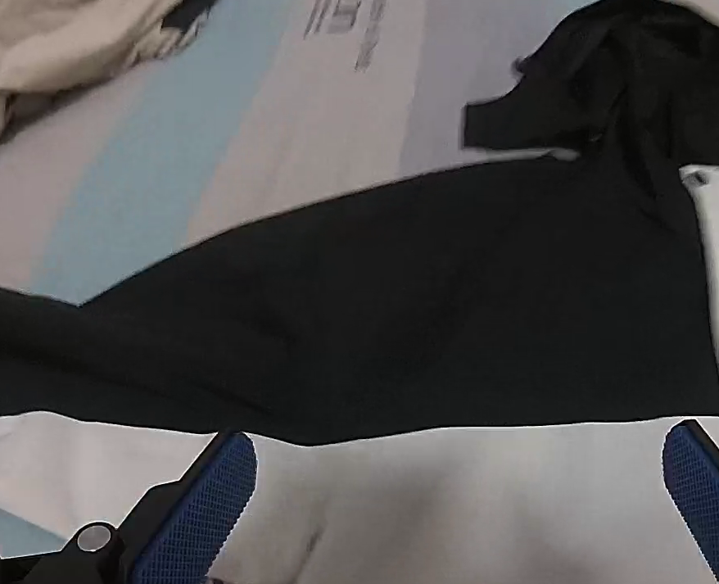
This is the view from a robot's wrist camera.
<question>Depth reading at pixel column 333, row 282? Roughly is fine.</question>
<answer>0.29 m.</answer>
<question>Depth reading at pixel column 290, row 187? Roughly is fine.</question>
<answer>0.36 m.</answer>
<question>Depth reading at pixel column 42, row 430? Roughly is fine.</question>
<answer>0.26 m.</answer>
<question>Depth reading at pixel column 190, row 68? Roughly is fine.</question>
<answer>0.48 m.</answer>
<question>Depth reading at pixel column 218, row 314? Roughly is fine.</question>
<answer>0.29 m.</answer>
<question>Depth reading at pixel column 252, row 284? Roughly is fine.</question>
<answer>0.30 m.</answer>
